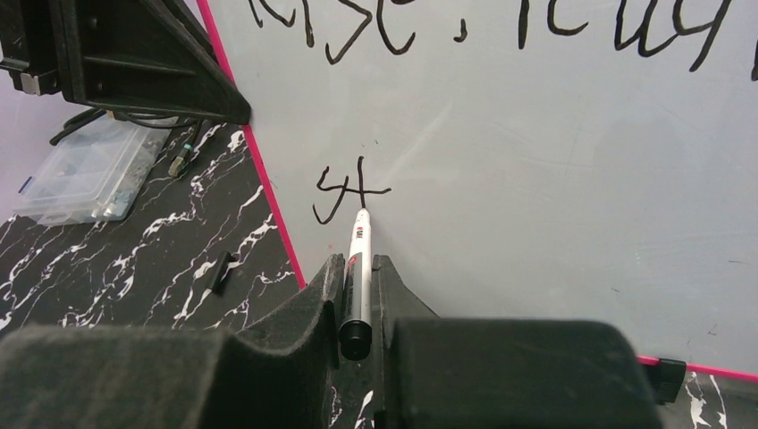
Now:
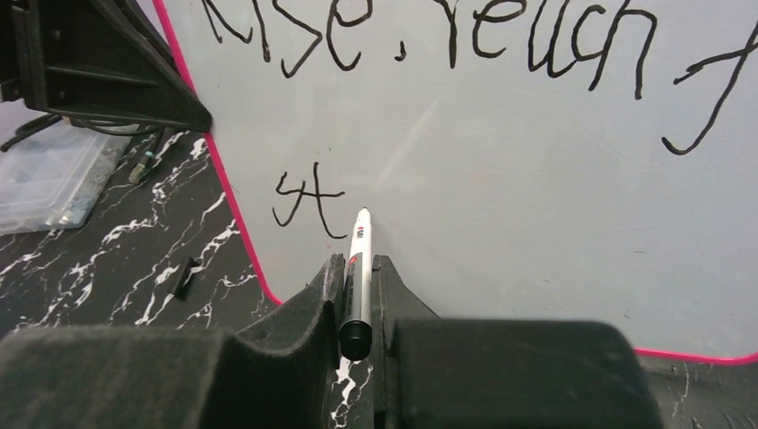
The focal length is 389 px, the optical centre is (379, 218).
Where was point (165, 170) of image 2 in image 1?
[203, 163]
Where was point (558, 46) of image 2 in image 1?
[655, 19]
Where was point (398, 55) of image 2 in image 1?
[457, 36]
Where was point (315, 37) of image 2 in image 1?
[364, 17]
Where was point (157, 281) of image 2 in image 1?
[195, 275]
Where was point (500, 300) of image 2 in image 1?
[560, 309]
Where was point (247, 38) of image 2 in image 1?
[289, 21]
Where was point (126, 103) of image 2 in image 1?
[164, 94]
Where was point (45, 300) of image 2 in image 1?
[90, 291]
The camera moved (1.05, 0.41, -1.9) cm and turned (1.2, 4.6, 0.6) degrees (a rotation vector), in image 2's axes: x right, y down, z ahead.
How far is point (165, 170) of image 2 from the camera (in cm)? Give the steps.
Same point in image 1: (203, 163)
Lens distortion: small
With the camera's turn undone = (203, 163) rotated by (-1.2, -4.6, -0.6) degrees = (164, 171)
Parallax in x = 164 - 165 = -1 px, too small to triangulate
Estimated depth ≈ 49.3 cm
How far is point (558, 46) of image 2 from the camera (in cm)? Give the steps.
Same point in image 1: (655, 19)
Lens distortion: small
With the camera's turn undone = (655, 19) rotated by (-1.2, -4.6, -0.6) degrees = (606, 36)
Parallax in x = 606 - 558 = 48 px
Pixels from centre = 606 - 379 = 227 px
Depth = (focal length × move right - pixels from centre × move ahead) / parallax = (389 × 1.05 - 227 × (-1.9)) / 48 = (408.45 - (-431.3)) / 48 = 839.75 / 48 = 17.5 cm
